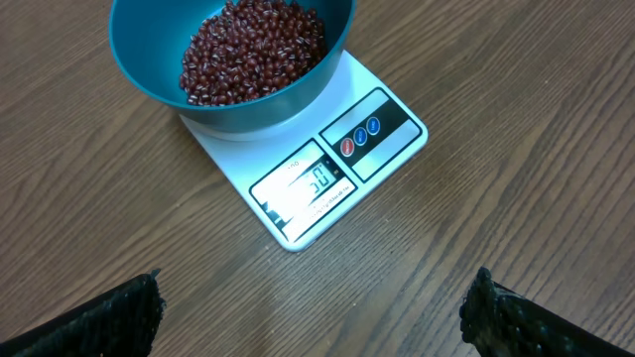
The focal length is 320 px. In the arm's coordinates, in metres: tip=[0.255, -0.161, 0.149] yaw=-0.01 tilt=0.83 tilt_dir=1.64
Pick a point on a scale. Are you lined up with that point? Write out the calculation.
Scale: pixel (303, 167)
Spot straight below the gripper: (334, 299)
Error right in the picture ≈ -0.024 m
Error up in the picture ≈ 0.099 m
Picture right, in the arm's axes = (cos(yaw), sin(yaw)) = (cos(-0.01), sin(-0.01)) = (1.000, -0.010)
Picture up, in the arm's axes = (-sin(yaw), cos(yaw)) = (0.010, 1.000)
Move = error right × picture right + error up × picture up = -0.024 × (1.000, -0.010) + 0.099 × (0.010, 1.000) = (-0.023, 0.099) m
Target = tip + move = (0.255, -0.161) + (-0.023, 0.099) = (0.232, -0.062) m
Length of the move = √((-0.023)² + 0.099²) = 0.102 m
Lined up (within 0.02 m)? 0.102 ≥ 0.02, so no
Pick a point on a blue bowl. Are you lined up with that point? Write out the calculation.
Blue bowl: pixel (153, 25)
Spot straight below the gripper: (334, 299)
Error right in the picture ≈ -0.137 m
Error up in the picture ≈ 0.198 m
Picture right, in the arm's axes = (cos(yaw), sin(yaw)) = (cos(-0.01), sin(-0.01)) = (1.000, -0.010)
Picture up, in the arm's axes = (-sin(yaw), cos(yaw)) = (0.010, 1.000)
Move = error right × picture right + error up × picture up = -0.137 × (1.000, -0.010) + 0.198 × (0.010, 1.000) = (-0.135, 0.199) m
Target = tip + move = (0.255, -0.161) + (-0.135, 0.199) = (0.120, 0.038) m
Length of the move = √((-0.135)² + 0.199²) = 0.240 m
Lined up (within 0.02 m)? 0.240 ≥ 0.02, so no
